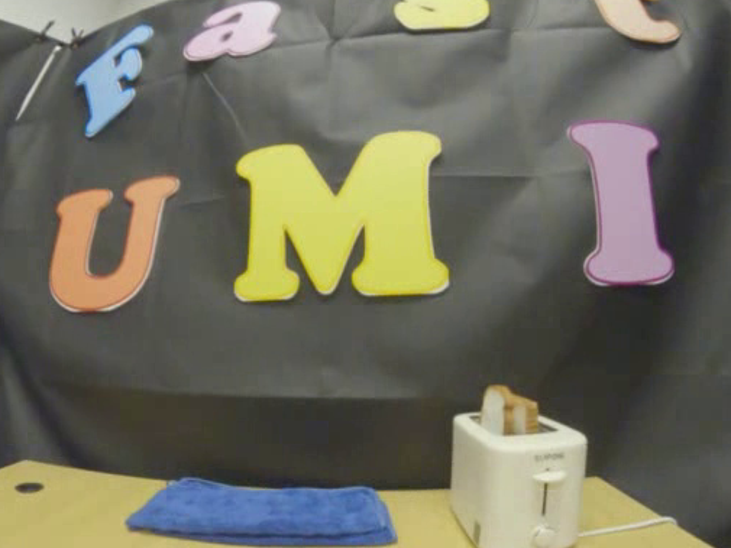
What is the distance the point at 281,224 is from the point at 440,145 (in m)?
0.306

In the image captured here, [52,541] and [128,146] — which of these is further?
[128,146]

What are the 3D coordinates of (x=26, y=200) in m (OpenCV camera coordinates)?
(-0.849, -0.276, 0.994)

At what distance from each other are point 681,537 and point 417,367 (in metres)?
0.481

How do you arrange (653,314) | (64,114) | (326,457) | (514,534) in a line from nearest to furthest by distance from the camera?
(514,534), (653,314), (326,457), (64,114)

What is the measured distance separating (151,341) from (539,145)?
30.78 inches

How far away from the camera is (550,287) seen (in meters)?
0.679

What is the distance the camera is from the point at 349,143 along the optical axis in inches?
31.98

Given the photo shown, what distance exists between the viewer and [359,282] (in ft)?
2.502

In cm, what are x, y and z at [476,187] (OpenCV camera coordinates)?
(17.3, -16.2, 73.8)

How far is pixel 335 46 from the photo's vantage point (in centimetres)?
86.6

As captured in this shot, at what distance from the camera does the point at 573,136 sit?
69.8 centimetres

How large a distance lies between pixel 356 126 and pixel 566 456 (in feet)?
2.213

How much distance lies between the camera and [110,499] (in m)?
0.656

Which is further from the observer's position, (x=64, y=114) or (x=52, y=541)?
(x=64, y=114)

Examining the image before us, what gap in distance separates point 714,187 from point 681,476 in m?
0.525

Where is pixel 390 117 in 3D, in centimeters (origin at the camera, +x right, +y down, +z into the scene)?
(4.2, -31.7, 80.6)

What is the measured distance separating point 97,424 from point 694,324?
1.113 metres

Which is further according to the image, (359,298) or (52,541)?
(359,298)

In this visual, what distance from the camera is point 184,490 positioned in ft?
2.281

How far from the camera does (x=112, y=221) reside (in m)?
0.913

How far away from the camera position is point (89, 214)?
0.930 m

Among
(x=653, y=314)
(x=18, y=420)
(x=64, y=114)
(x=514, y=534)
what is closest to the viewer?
(x=514, y=534)
